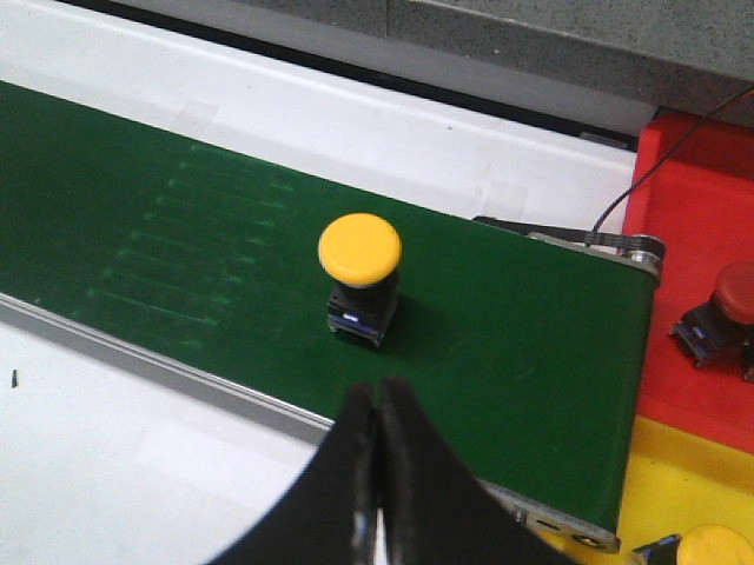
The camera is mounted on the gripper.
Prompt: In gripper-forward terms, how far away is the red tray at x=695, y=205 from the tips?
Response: About 13.3 in.

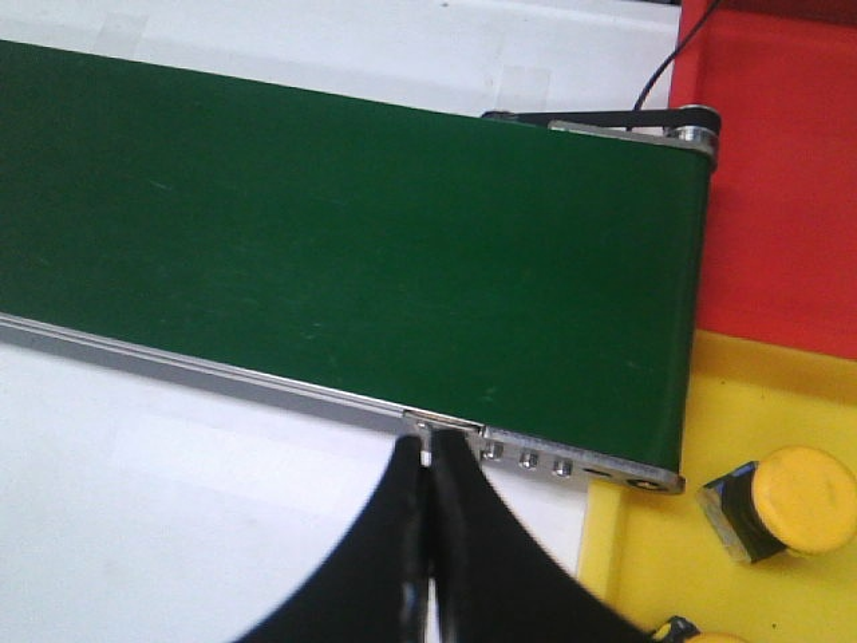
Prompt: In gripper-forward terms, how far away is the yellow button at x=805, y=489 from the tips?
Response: About 4.2 in.

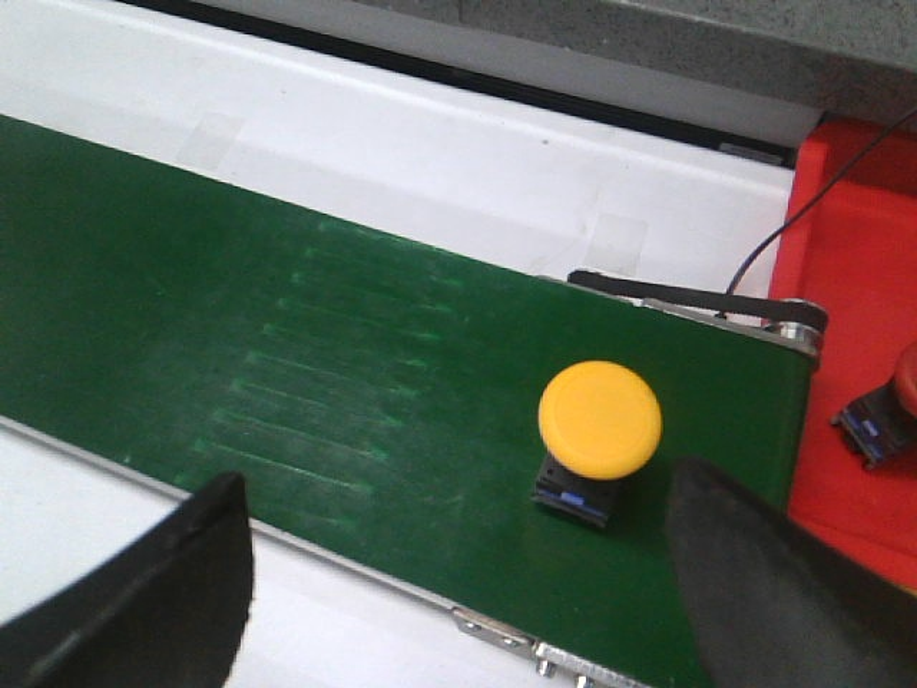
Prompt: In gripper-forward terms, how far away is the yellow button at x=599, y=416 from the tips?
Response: About 4.4 in.

